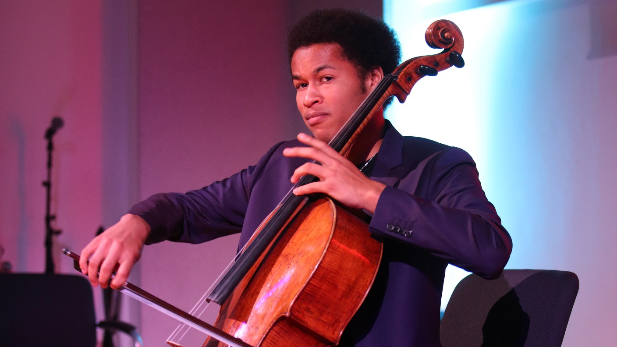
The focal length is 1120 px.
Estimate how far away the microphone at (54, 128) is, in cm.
586.3
